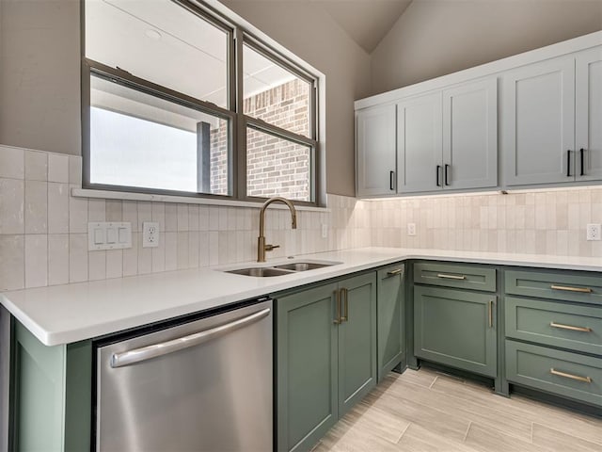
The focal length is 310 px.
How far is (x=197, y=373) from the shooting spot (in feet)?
3.19

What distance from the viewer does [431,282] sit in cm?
235

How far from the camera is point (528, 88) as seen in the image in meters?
2.18

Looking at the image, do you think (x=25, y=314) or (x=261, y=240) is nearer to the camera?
(x=25, y=314)

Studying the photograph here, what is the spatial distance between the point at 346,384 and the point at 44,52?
6.67 ft

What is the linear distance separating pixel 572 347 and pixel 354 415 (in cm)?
134

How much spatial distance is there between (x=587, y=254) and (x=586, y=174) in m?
0.64

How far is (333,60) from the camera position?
282cm

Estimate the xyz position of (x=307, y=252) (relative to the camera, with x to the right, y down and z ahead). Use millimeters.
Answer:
(48, 211, 2475)

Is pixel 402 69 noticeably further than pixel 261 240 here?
Yes

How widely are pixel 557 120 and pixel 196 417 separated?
8.68 ft

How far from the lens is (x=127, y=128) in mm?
1569

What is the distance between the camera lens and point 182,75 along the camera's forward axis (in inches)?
73.5

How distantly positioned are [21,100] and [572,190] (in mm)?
3225

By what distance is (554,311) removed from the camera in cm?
190

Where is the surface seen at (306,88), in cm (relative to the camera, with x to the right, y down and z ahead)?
(5, -119, 275)

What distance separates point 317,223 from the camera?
2.61 m

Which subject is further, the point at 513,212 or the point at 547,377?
the point at 513,212

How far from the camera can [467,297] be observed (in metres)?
2.19

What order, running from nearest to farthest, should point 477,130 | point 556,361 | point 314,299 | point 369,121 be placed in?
point 314,299, point 556,361, point 477,130, point 369,121

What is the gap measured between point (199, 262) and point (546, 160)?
92.2 inches

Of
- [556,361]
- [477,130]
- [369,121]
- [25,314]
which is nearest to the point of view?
[25,314]

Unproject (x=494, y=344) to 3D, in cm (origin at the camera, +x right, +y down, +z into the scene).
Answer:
(128, 78, 209)
